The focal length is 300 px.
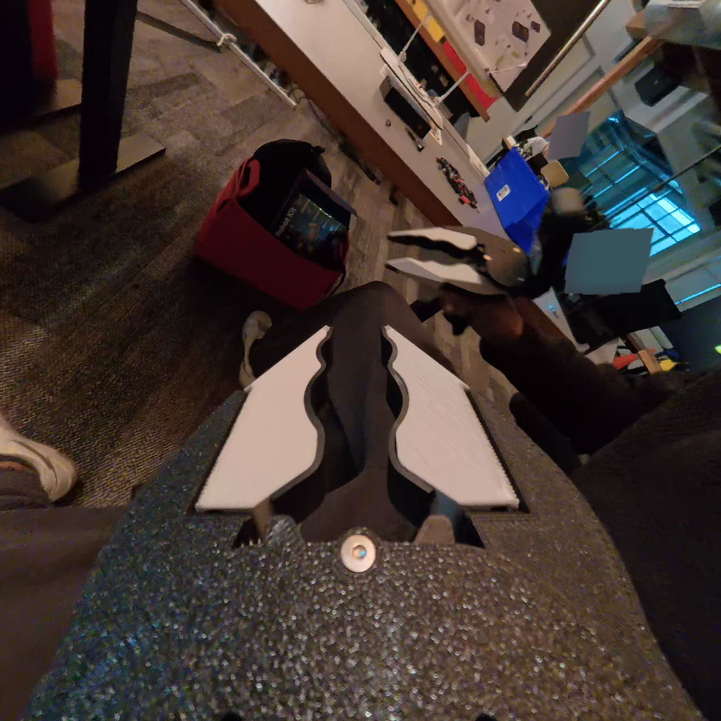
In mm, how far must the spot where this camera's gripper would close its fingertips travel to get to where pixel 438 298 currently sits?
290

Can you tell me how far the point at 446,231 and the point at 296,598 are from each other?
38.2 cm

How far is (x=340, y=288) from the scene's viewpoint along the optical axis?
4.689ft

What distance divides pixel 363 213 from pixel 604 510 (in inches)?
78.90

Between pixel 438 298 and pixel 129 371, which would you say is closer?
pixel 438 298

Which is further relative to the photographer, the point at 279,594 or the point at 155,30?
the point at 155,30

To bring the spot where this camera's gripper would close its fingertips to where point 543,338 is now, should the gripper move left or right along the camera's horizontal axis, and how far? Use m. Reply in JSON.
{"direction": "right", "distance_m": 0.234}

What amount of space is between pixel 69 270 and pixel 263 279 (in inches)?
19.09

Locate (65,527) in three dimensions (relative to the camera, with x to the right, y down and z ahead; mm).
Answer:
(-193, 110, 199)

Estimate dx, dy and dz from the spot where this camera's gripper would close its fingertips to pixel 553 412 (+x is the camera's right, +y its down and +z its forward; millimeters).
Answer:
(256, 84, 249)

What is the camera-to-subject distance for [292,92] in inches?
81.20

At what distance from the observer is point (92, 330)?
72.1cm

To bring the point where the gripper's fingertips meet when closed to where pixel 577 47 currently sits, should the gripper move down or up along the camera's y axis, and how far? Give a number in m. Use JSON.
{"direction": "up", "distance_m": 4.228}

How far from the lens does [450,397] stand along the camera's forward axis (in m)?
0.092

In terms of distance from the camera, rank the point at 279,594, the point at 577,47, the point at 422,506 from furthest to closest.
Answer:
the point at 577,47 > the point at 422,506 > the point at 279,594

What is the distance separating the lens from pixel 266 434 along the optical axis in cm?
7.9

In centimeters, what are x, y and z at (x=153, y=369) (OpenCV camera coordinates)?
(-52.6, 2.3, 76.9)

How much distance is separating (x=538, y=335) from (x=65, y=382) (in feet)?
2.962

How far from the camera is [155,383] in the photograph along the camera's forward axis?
75.6 centimetres

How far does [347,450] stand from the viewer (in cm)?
32.7

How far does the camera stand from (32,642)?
0.508 feet

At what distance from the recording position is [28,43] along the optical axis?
2.383 feet

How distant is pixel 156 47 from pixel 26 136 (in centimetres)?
95.7

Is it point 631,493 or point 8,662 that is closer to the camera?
point 8,662

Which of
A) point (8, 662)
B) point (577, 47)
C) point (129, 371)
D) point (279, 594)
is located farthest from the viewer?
point (577, 47)

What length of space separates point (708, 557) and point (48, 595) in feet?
1.265

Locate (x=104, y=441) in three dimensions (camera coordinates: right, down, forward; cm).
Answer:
(-54.8, 17.2, 64.6)
